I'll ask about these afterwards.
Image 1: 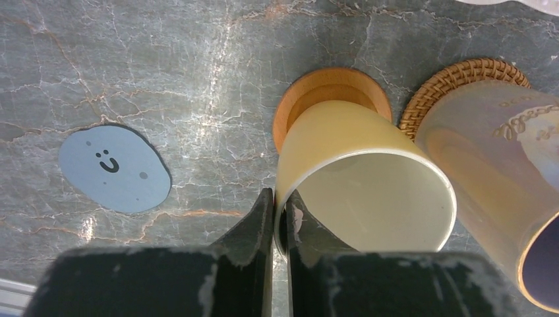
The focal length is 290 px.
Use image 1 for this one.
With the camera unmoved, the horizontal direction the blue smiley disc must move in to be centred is right.
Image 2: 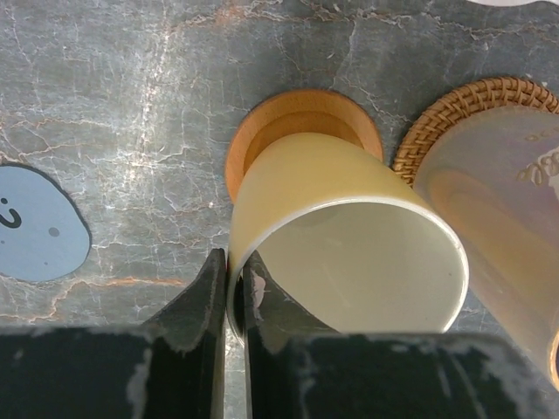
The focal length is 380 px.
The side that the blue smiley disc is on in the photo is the left.
